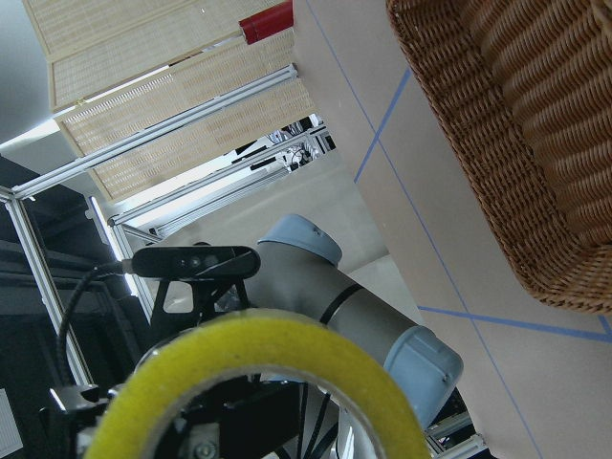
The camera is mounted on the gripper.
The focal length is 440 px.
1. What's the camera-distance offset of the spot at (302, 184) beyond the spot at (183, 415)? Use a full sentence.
Relative to the camera, the spot at (302, 184) is deeper than the spot at (183, 415) by 1697 millimetres.
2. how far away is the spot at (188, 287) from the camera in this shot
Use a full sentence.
From the lens, the spot at (188, 287) is about 327 millimetres away.
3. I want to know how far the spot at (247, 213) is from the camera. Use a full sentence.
The distance between the lens and the spot at (247, 213) is 1905 millimetres.
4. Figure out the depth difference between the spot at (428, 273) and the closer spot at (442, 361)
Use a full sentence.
How much farther the spot at (428, 273) is than the spot at (442, 361) from the camera: 663 millimetres.
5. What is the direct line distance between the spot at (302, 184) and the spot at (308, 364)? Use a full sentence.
The real-world distance between the spot at (302, 184) and the spot at (308, 364) is approximately 1788 millimetres.
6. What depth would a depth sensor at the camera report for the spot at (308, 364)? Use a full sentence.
The photo places the spot at (308, 364) at a depth of 135 millimetres.
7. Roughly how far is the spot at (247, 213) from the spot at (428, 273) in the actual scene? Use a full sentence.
Measured point to point, the spot at (247, 213) and the spot at (428, 273) are 1053 millimetres apart.
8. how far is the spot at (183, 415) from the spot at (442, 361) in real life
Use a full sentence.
The straight-line distance between the spot at (442, 361) and the spot at (183, 415) is 219 millimetres.
